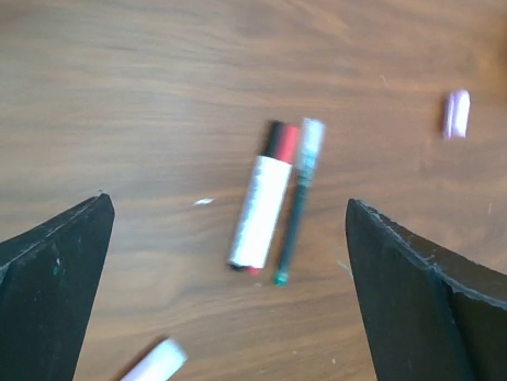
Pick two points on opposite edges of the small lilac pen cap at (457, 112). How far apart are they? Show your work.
Real size ≈ 4.8 cm
Endpoints: (454, 136), (460, 90)
Size in pixels = √((460 - 454)² + (136 - 90)²) = 46 px
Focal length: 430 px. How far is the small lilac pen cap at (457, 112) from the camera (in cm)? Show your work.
Distance from the camera = focal length × real size / size in pixels = 430 × 4.8 / 46 = 44.9 cm
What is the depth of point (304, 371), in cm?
38.2
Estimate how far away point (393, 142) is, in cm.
41.6
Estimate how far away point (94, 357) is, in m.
0.293
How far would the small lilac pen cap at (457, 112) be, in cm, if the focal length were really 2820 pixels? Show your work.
Distance from the camera = focal length × real size / size in pixels = 2820 × 4.8 / 46 = 294.3 cm
